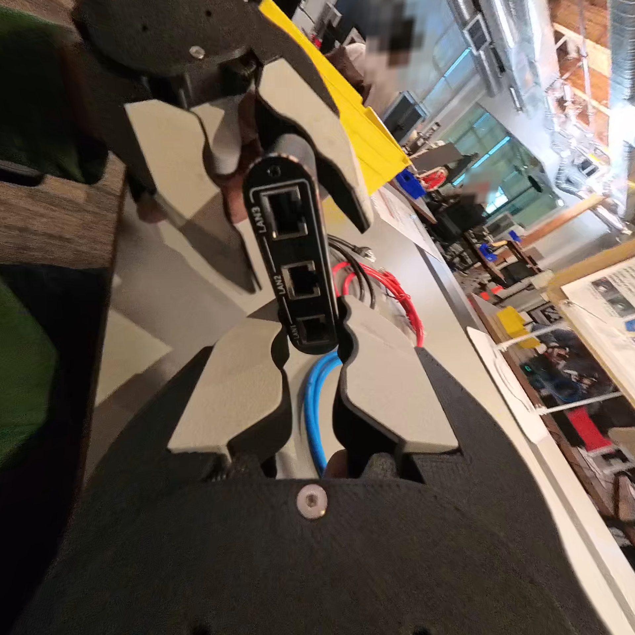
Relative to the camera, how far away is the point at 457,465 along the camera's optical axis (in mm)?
60

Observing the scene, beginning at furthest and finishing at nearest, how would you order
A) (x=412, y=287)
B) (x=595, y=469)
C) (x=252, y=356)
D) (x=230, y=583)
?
(x=595, y=469), (x=412, y=287), (x=252, y=356), (x=230, y=583)

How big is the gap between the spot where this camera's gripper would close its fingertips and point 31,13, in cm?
265.6

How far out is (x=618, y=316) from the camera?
0.481m

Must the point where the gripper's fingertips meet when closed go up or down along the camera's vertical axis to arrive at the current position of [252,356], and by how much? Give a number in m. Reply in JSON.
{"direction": "down", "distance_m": 0.022}

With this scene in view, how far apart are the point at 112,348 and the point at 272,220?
0.108m

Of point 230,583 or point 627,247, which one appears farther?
point 627,247

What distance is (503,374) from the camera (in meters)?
0.527

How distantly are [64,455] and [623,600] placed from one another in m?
0.678

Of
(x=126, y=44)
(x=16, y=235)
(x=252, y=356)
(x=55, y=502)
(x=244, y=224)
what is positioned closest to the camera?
(x=252, y=356)

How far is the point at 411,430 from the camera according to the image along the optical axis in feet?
0.218

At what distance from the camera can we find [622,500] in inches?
51.33

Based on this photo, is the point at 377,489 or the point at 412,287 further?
the point at 412,287

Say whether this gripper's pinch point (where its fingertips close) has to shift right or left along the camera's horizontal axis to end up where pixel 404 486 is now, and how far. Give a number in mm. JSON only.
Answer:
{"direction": "right", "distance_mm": 18}

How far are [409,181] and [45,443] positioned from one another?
108.46 inches

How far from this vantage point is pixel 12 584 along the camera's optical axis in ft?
0.458

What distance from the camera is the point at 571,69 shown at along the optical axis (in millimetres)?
4417

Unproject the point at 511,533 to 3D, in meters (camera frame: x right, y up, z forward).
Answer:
(0.036, -0.040, 0.049)

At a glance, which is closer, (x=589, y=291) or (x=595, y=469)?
(x=589, y=291)

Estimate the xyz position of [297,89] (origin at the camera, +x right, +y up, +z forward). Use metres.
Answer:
(-0.010, 0.111, 0.130)

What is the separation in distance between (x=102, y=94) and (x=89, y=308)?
24.0 cm

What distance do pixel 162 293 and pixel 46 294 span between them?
7.92 inches

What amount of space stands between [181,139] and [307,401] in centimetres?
15.6

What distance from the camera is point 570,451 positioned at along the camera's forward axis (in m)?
1.272

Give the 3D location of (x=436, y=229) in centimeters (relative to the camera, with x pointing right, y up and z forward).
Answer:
(169.2, 125.3, 380.1)

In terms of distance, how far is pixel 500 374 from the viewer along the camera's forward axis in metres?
0.521

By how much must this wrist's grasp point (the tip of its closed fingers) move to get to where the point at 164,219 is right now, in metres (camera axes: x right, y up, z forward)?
(-0.103, 0.058, 0.036)
